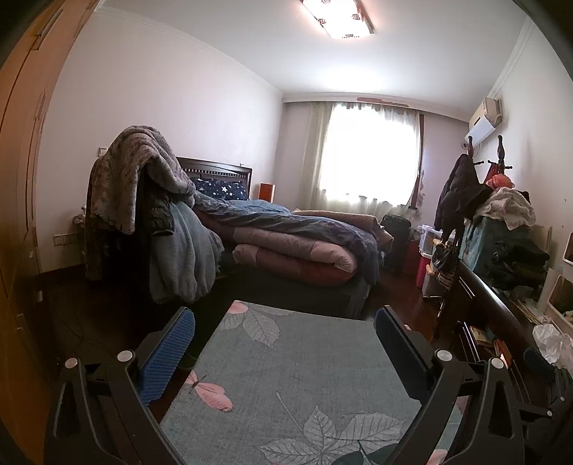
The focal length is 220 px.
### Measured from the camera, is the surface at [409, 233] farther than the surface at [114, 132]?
Yes

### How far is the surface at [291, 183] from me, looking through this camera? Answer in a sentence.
From the lens, the surface at [291, 183] is about 12.1 feet away.

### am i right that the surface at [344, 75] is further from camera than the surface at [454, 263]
Yes

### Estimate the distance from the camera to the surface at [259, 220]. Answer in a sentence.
Measured from the camera, the surface at [259, 220] is 3.3 feet away.

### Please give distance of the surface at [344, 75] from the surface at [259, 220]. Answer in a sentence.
The surface at [259, 220] lies at a distance from the surface at [344, 75] of about 9.1 feet.

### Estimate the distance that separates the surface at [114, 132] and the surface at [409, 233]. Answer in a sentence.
A straight line from the surface at [114, 132] to the surface at [409, 233] would be 12.0 feet long.

